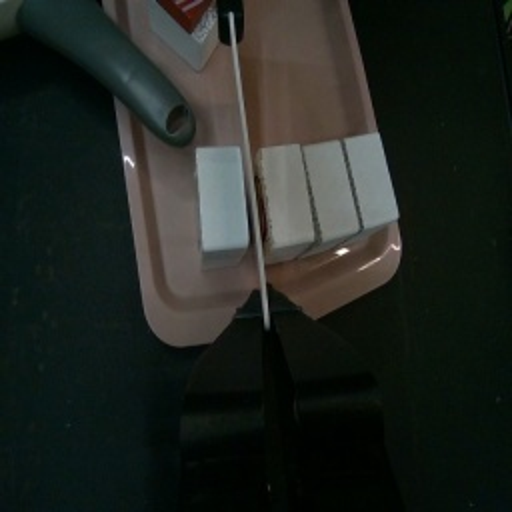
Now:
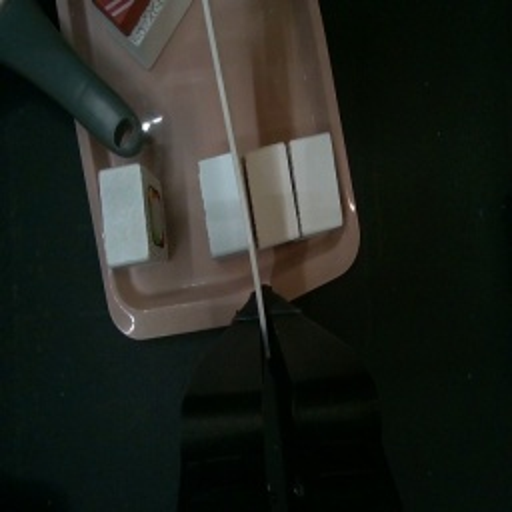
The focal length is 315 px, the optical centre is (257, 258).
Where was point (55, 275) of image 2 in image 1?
[69, 278]
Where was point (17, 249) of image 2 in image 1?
[23, 243]
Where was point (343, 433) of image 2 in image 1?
on the gripper
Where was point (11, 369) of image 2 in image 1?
out of view
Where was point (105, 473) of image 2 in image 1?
out of view
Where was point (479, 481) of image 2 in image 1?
out of view
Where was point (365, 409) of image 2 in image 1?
on the gripper
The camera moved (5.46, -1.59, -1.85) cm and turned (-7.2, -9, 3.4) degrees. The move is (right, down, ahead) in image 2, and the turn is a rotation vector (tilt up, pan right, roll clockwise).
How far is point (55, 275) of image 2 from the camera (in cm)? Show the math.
Same point in image 1: (69, 278)
Lens distortion: small
Without the rotation = (69, 278) rotated by (7.2, 9, -3.4) degrees = (131, 247)
Disparity in x = 131 - 55 = 76 px
Pixels from centre = 131 - 257 = -126 px
Depth = (focal length × move right - pixels from centre × move ahead) / disparity = (315 × 5.46 - (-126) × (-1.85)) / 76 = (1719.9 - 233.1) / 76 = 1486.8 / 76 = 19.6 cm
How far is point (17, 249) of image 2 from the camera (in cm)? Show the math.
Same point in image 1: (23, 243)
Lens distortion: small
Without the rotation = (23, 243) rotated by (7.2, 9, -3.4) degrees = (89, 218)
Disparity in x = 89 - 17 = 72 px
Pixels from centre = 89 - 257 = -168 px
Depth = (focal length × move right - pixels from centre × move ahead) / disparity = (315 × 5.46 - (-168) × (-1.85)) / 72 = (1719.9 - 310.8) / 72 = 1409.1 / 72 = 19.6 cm
